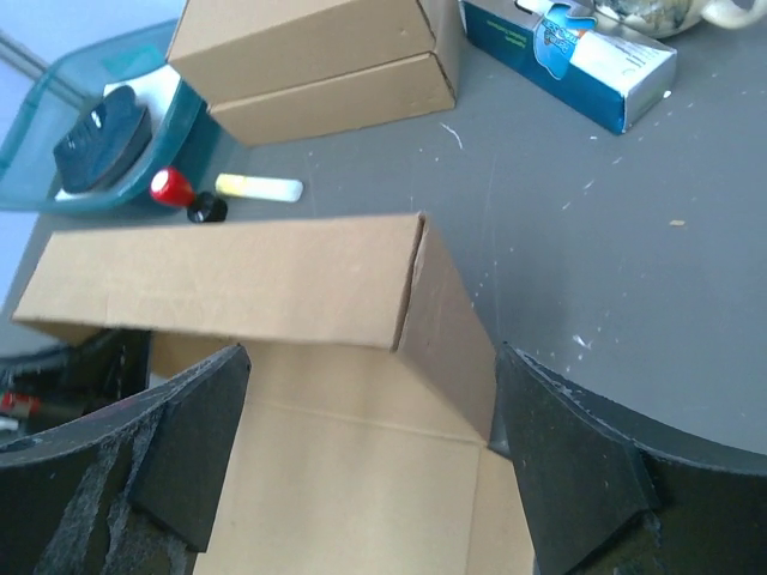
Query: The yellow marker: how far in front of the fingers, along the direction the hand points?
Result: approximately 34.0 centimeters
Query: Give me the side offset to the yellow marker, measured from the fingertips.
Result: 16.3 centimeters left
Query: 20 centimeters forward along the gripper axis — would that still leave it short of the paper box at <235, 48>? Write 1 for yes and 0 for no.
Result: 1
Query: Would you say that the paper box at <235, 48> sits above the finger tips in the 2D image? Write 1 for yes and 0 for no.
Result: 1
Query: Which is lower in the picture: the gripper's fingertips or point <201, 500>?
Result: point <201, 500>
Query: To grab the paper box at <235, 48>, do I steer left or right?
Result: left
